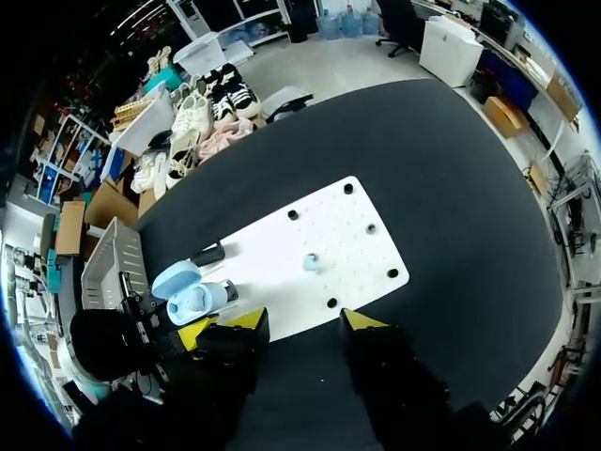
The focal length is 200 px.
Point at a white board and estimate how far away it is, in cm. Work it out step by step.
Position in the image: (266, 253)
Endpoints: (273, 213), (325, 321)
Size in the image = √((325 − 273)² + (321 − 213)²) = 120 px
Physical size ≈ 15.8 cm
Depth = focal length × physical size / size in the image = 200 × 15.8 / 120 = 26.3 cm
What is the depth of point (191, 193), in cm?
32.5
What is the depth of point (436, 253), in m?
0.222
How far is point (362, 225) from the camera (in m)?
0.242
